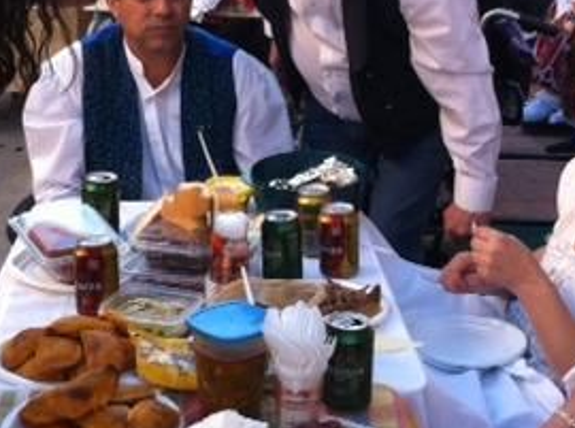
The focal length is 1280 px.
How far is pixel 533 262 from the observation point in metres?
2.84

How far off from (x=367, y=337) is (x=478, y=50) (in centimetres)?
161

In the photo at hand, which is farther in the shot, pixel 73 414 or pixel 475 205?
pixel 475 205

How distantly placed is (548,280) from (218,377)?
3.40 ft

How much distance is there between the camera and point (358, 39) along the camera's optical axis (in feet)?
12.1

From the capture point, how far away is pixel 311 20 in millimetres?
3810

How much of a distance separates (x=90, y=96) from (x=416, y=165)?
1.05m

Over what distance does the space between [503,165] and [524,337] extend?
3145 millimetres

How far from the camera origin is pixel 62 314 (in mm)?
2711

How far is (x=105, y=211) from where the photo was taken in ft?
9.96

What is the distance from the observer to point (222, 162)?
12.1ft

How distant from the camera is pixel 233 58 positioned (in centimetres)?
370

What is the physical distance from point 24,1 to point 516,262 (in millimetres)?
1454

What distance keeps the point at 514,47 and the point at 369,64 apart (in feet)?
6.93

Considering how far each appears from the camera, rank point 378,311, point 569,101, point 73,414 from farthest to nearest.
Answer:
point 569,101 > point 378,311 > point 73,414

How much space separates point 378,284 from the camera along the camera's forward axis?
2.73 m

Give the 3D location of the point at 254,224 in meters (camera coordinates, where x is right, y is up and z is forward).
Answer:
(-0.08, -0.02, 3.03)

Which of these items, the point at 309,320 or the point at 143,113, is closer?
the point at 309,320

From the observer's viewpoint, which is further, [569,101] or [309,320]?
[569,101]

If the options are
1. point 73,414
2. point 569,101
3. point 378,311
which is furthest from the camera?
point 569,101

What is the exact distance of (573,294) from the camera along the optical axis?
118 inches

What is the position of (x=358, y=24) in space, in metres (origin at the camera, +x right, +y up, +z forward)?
(0.21, 0.54, 3.65)

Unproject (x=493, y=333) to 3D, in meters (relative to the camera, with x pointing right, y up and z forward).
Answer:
(0.46, -0.27, 2.88)
